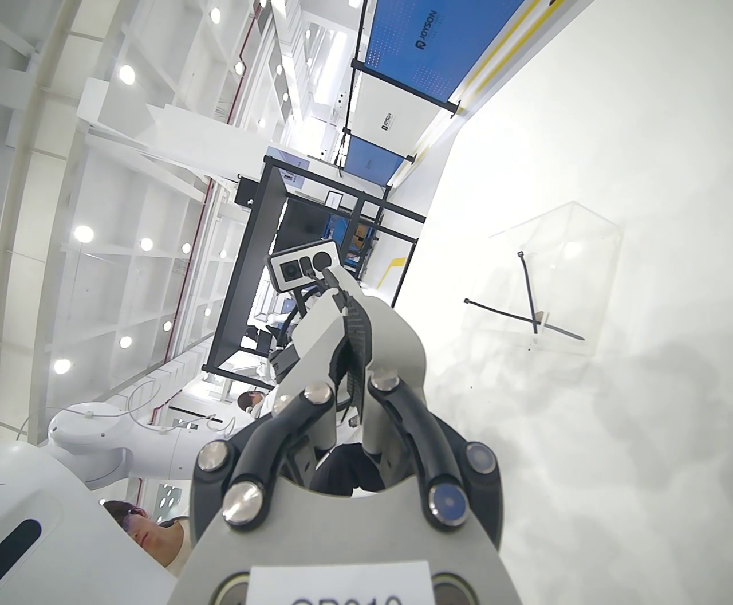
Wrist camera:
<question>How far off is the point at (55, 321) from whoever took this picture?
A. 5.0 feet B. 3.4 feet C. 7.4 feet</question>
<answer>C.</answer>
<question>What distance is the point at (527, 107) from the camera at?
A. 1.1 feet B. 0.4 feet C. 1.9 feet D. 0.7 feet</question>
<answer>A.</answer>
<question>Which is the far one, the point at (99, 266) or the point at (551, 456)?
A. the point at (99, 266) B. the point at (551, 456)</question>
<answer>A.</answer>
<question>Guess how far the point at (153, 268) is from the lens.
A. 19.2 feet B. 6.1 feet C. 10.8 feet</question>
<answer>C.</answer>
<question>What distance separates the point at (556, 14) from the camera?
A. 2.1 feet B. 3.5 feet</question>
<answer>B.</answer>
